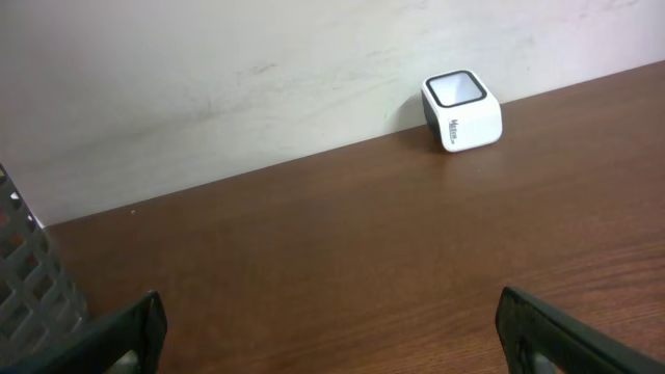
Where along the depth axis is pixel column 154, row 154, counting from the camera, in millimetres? 624 mm
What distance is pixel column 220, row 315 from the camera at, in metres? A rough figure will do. 0.35 m
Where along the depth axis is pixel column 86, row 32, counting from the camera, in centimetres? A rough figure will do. 52 cm
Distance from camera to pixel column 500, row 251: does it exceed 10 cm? yes
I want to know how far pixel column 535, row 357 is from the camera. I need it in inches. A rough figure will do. 3 in
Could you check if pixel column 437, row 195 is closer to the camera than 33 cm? no
